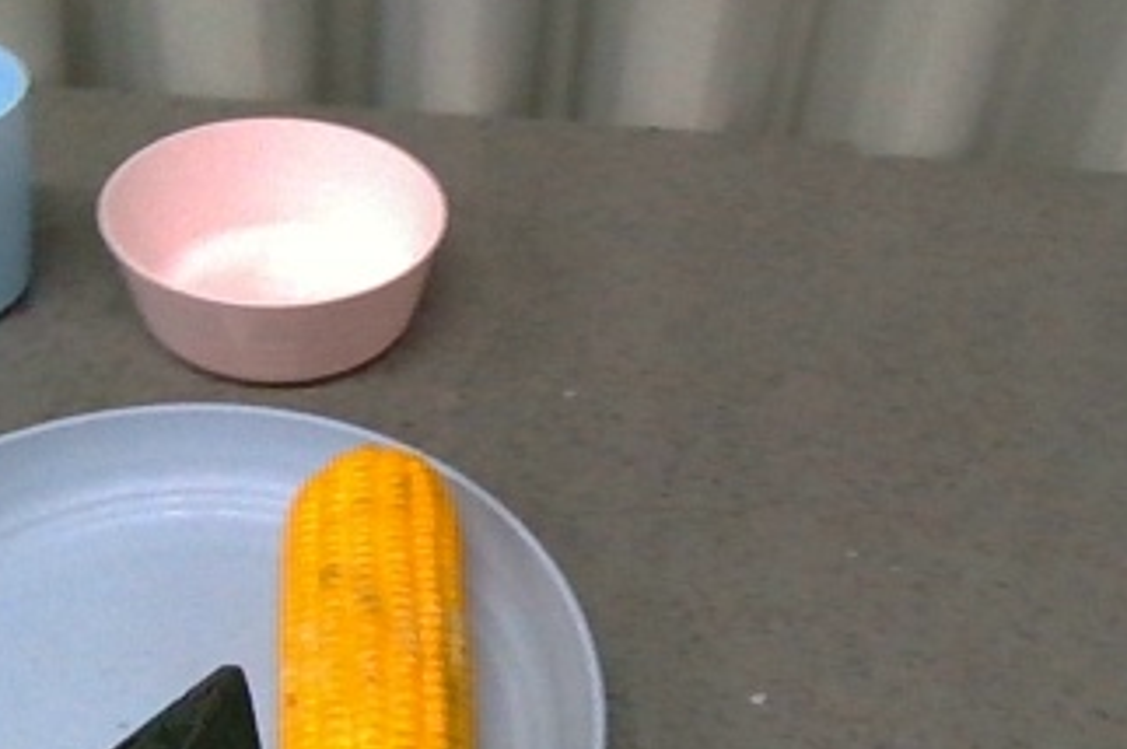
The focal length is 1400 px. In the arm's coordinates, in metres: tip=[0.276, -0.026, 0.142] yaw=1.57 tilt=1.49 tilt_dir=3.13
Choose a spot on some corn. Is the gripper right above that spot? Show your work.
Corn: pixel (376, 638)
Going straight down, the gripper lands: below the image
Error right in the image: about -0.061 m
Error up in the image: about 0.178 m
Image right, in the arm's axes = (cos(yaw), sin(yaw)) = (cos(1.57), sin(1.57)) = (0.001, 1.000)
Image up, in the arm's axes = (-sin(yaw), cos(yaw)) = (-1.000, 0.001)
Move = error right * image right + error up * image up = -0.061 * (0.001, 1.000) + 0.178 * (-1.000, 0.001) = (-0.178, -0.061) m
Target = tip + move = (0.276, -0.026) + (-0.178, -0.061) = (0.098, -0.087) m
Distance to move = sqrt((-0.178)^2 + (-0.061)^2) = 0.188 m
Lined up (within 0.02 m)? 0.188 >= 0.02, so no
